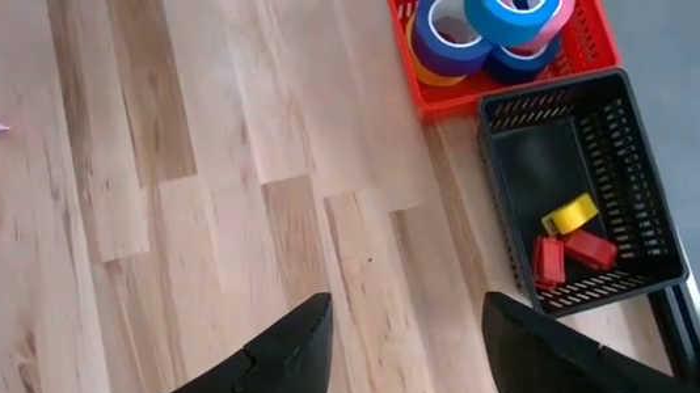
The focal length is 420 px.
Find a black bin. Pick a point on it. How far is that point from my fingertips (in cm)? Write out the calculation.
Where the fingertips would meet: at (415, 307), depth ~ 10.9 cm
Black bin: at (534, 168), depth ~ 33.7 cm
Ahead = object depth - fingertip depth = 33.7 - 10.9 = 22.8 cm
Right of the fingertips ~ 11.7 cm
Down from the fingertips ~ -7.2 cm
Distance = sqrt(ahead**2 + right**2 + down**2) = sqrt(22.8**2 + 11.7**2 + (-7.2)**2) = 26.6 cm
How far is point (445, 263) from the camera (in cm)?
32.6
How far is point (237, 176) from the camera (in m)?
0.32
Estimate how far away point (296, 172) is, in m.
0.33
